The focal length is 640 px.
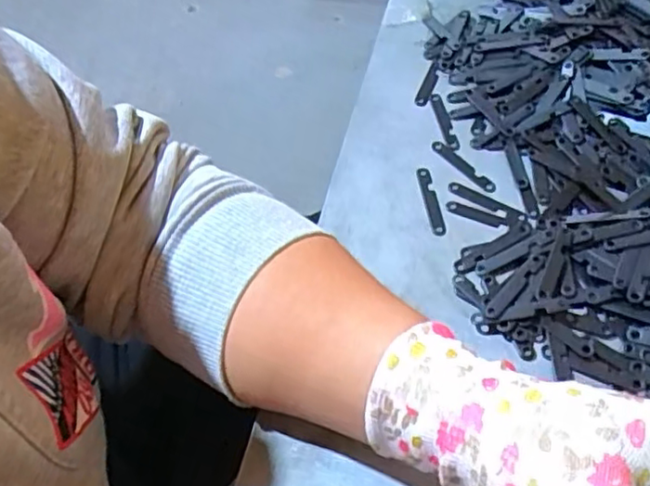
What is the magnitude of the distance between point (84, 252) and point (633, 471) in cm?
24.3

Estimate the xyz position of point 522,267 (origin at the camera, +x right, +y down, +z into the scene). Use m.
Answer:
(0.113, 0.014, 0.366)

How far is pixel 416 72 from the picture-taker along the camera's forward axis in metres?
0.468

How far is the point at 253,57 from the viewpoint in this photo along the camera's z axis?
177.1 centimetres

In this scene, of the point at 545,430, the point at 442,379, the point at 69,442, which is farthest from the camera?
the point at 69,442

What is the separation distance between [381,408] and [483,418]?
0.140 feet

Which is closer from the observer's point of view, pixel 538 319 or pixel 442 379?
pixel 442 379

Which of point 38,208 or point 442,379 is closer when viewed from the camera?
point 442,379

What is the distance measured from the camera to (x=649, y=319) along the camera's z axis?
0.341 metres

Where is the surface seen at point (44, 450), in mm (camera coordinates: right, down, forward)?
(-117, 86, 266)

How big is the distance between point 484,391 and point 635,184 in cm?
22.1

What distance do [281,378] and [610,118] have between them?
0.912ft

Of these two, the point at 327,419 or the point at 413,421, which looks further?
the point at 327,419

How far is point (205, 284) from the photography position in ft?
0.984

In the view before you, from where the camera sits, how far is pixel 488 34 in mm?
475

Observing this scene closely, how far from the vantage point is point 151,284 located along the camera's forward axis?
0.314m

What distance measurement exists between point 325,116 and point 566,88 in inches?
45.91

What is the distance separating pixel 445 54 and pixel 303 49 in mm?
1203

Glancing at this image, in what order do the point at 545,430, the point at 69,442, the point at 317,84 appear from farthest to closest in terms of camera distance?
the point at 317,84 → the point at 69,442 → the point at 545,430

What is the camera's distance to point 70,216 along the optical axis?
0.295 m

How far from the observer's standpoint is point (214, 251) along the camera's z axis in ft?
1.002

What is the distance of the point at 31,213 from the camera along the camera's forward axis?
280 millimetres

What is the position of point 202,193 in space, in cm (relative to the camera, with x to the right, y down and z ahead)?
(-6.2, -2.5, 32.6)
